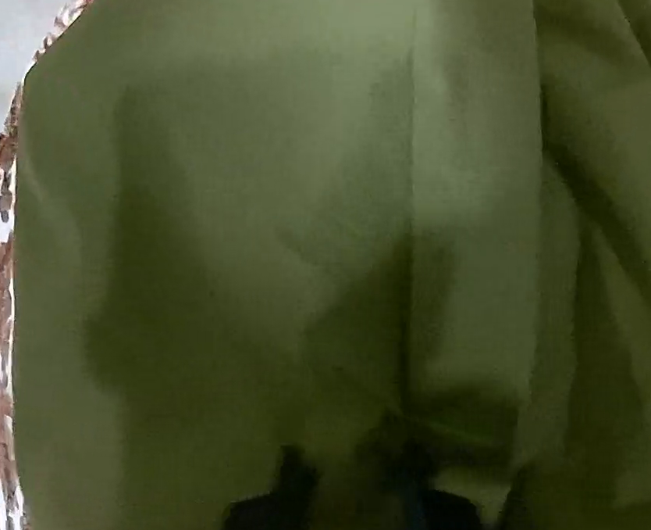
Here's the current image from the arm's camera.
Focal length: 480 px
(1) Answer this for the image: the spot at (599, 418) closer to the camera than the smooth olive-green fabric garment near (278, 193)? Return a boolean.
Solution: True
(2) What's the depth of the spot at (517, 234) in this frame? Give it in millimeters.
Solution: Approx. 95 mm
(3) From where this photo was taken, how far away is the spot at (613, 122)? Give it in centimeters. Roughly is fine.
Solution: Approx. 10 cm
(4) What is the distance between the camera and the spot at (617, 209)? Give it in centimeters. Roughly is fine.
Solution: Approx. 9 cm
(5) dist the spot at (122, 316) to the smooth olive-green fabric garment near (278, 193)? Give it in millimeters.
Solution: Approx. 64 mm
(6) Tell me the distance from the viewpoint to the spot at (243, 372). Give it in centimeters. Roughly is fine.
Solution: Approx. 12 cm
